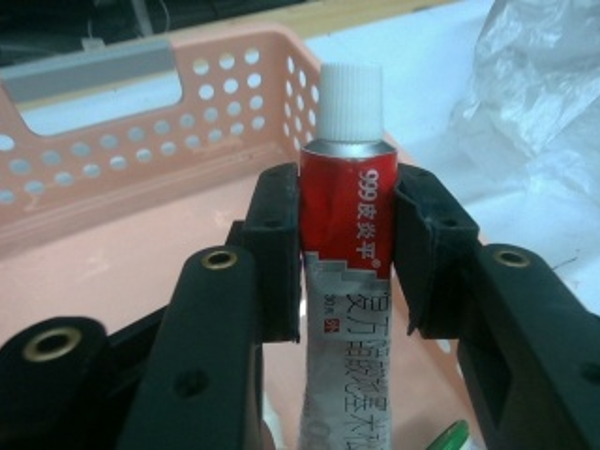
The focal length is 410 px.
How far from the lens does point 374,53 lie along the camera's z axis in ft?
1.21

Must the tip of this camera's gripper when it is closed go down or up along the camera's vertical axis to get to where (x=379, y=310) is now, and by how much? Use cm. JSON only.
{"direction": "down", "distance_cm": 2.5}

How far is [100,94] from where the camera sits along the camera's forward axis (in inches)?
12.43

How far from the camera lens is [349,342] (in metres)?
0.10

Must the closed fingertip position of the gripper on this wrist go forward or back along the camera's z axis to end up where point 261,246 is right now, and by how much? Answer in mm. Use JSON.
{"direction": "back", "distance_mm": 27}

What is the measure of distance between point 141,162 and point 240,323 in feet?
0.70

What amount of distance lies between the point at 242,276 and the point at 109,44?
1.77m

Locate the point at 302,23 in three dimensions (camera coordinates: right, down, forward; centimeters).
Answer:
(0.3, -20.4, 41.2)

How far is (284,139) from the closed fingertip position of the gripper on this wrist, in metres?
0.18

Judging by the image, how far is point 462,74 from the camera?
350 millimetres

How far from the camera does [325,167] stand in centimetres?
8.6

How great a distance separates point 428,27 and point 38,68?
0.34 m

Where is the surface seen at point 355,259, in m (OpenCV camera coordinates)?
(0.013, 0.008, 0.097)

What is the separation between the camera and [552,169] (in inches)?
11.12

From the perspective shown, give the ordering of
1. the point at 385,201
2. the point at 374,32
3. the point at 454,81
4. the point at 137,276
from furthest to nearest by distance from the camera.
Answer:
the point at 374,32 → the point at 454,81 → the point at 137,276 → the point at 385,201

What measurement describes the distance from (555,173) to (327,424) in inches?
10.36

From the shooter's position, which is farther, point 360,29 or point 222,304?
point 360,29

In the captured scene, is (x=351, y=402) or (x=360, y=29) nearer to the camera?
(x=351, y=402)

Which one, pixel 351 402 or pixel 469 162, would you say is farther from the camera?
pixel 469 162

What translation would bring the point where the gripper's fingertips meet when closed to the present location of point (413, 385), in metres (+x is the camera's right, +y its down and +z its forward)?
(0.044, 0.082, 0.086)

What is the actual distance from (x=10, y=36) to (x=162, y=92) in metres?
1.52

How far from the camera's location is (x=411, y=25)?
402 mm

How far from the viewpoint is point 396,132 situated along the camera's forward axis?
0.30 m

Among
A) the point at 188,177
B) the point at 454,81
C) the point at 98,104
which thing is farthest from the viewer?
the point at 454,81

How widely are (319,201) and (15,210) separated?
8.56 inches

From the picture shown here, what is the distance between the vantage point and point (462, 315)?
7.8 cm

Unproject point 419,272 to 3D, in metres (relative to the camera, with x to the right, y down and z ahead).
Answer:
(0.025, 0.010, 0.082)
